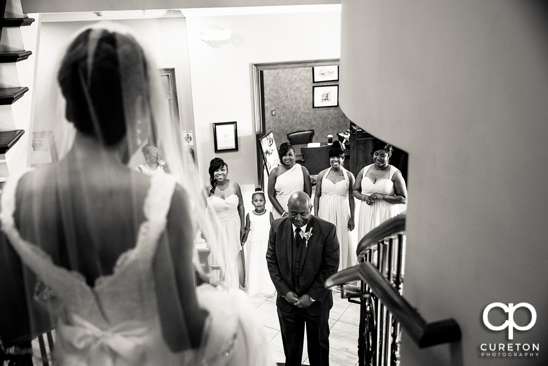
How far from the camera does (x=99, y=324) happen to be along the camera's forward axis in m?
1.32

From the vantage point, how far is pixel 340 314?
519cm

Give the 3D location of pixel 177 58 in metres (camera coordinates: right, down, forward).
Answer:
(-1.34, -1.72, 6.62)

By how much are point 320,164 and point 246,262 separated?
461 centimetres

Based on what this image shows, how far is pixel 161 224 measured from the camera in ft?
3.96

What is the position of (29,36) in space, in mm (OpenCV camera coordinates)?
(-1425, -854, 2795)

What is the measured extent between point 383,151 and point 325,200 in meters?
0.94

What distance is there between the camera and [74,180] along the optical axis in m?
1.23

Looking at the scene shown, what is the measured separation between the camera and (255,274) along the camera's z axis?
5547 millimetres

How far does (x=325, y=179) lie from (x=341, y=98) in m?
3.28

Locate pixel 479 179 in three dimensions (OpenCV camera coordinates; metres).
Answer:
(0.57, -0.01, 1.33)

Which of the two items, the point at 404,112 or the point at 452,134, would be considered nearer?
the point at 452,134

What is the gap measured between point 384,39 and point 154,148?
0.97 meters

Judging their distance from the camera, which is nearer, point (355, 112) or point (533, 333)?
point (533, 333)

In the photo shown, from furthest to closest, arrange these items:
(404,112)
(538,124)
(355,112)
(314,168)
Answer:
(314,168) → (355,112) → (404,112) → (538,124)

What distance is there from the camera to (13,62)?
2.58 meters

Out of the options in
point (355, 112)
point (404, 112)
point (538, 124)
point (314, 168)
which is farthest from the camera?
point (314, 168)

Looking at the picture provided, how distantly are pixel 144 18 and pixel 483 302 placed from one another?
3.02m

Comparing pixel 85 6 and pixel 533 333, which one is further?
pixel 85 6

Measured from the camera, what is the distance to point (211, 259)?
64.0 inches

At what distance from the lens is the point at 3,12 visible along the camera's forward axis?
2.68m

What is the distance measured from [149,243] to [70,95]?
0.43m

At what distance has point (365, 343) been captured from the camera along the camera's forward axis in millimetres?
2564
